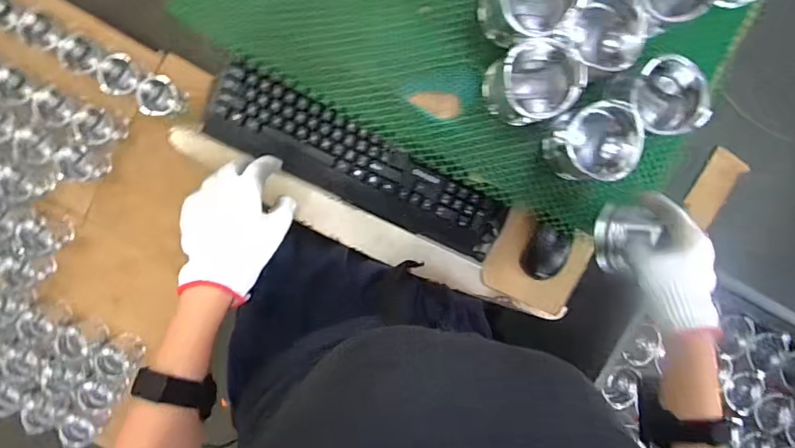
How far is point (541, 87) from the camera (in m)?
0.524
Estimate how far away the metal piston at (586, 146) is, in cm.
58.4
